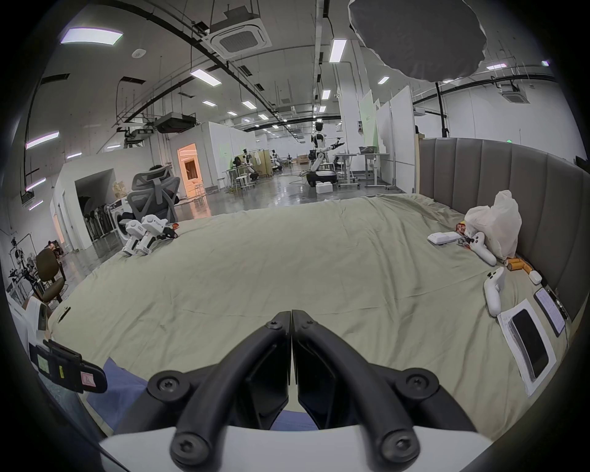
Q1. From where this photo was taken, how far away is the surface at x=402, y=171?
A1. 250.7 centimetres

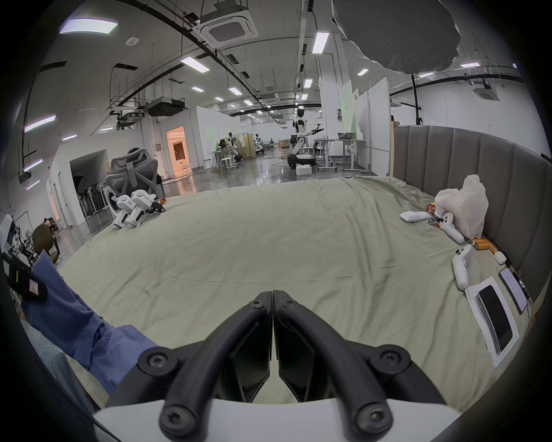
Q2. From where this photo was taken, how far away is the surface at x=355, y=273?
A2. 29.2 centimetres

